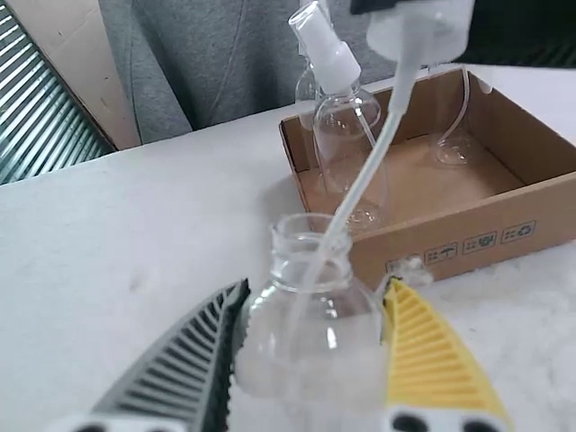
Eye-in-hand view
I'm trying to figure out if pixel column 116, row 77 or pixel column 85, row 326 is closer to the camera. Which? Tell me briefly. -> pixel column 85, row 326
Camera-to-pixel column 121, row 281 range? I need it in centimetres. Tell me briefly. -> 31 centimeters.
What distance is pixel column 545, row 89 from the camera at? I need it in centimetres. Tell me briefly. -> Close to 36 centimeters.
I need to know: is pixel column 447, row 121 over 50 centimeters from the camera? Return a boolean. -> False
